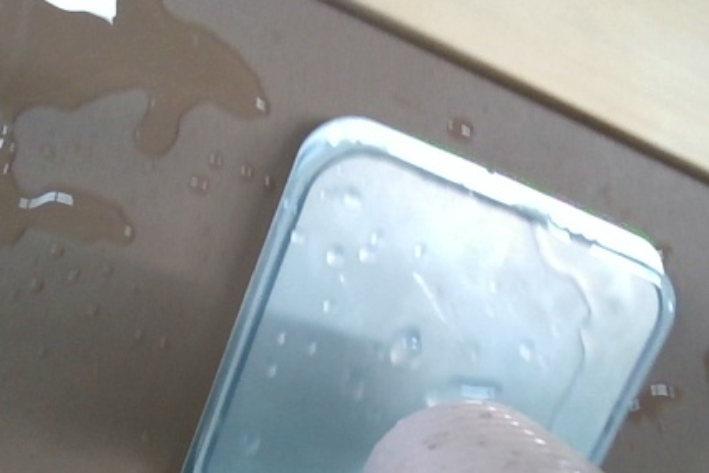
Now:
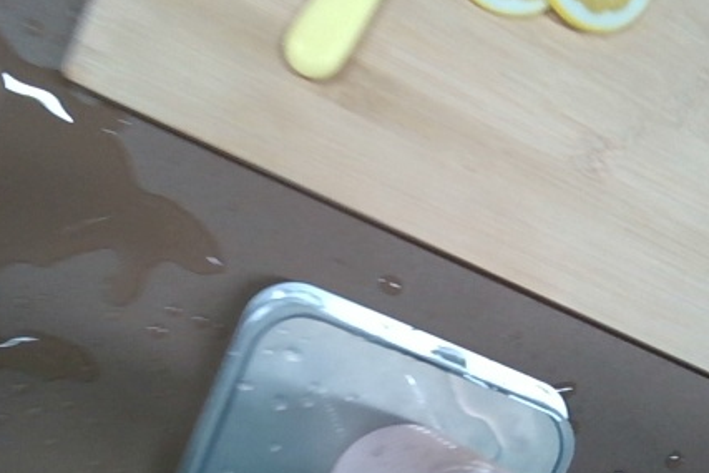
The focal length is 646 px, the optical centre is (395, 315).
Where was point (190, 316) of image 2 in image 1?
[233, 167]
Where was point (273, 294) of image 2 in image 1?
[326, 133]
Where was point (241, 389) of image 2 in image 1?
[294, 240]
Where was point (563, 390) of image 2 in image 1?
[657, 254]
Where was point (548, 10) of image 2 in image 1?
out of view
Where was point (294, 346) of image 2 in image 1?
[353, 188]
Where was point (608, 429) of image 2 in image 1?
[707, 299]
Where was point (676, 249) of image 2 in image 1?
out of view
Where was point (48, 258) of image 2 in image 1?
[73, 100]
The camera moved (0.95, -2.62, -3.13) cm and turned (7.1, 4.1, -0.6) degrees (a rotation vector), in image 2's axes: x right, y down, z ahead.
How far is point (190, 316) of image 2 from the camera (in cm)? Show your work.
Same point in image 1: (233, 167)
Lens distortion: small
With the camera's turn undone = (233, 167) rotated by (-7.1, -4.1, 0.6) degrees = (188, 245)
Shift in y = 245 - 316 = -71 px
Pixels from centre = 245 - 315 = -70 px
Depth = (focal length * move down - pixels from centre * move ahead) / shift = (646 * (-2.62) - (-70) * (-3.13)) / (-71) = (-1692.52 - 219.1) / (-71) = -1911.62 / (-71) = 26.9 cm
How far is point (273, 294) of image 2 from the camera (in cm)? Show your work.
Same point in image 1: (326, 133)
Lens distortion: small
With the camera's turn undone = (326, 133) rotated by (-7.1, -4.1, 0.6) degrees = (283, 215)
Shift in y = 215 - 294 = -79 px
Pixels from centre = 215 - 315 = -100 px
Depth = (focal length * move down - pixels from centre * move ahead) / shift = (646 * (-2.62) - (-100) * (-3.13)) / (-79) = (-1692.52 - 313) / (-79) = -2005.52 / (-79) = 25.4 cm
